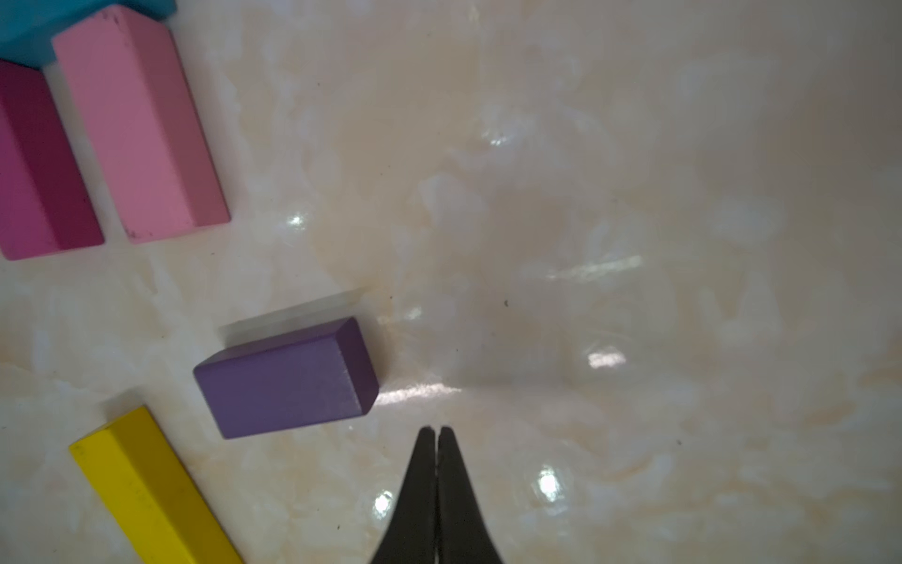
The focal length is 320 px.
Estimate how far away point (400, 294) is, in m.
0.109
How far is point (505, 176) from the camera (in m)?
0.096
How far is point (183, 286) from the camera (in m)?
0.124
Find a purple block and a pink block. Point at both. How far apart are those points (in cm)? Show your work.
Purple block: pixel (299, 379), depth ≈ 10.5 cm
Pink block: pixel (117, 55), depth ≈ 9.1 cm
Offset across the image ≈ 10.3 cm
Depth offset = 10.5 − 9.1 = 1.4 cm
Straight-line distance = √(offset across the image² + depth offset²) = √(10.3² + 1.4²) = 10.4 cm
